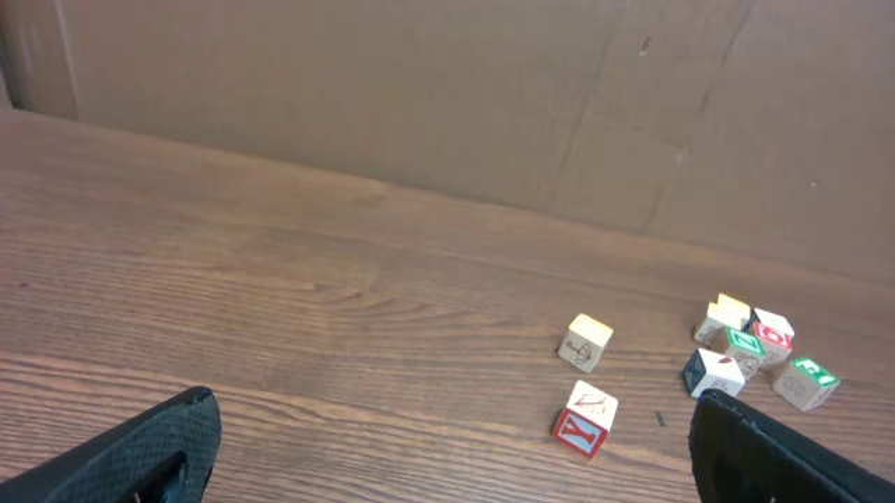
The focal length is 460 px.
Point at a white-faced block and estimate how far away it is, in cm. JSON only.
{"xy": [806, 383], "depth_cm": 37.0}
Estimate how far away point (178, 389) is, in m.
0.274
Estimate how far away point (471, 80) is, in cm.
53.5
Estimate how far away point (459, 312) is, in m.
0.392
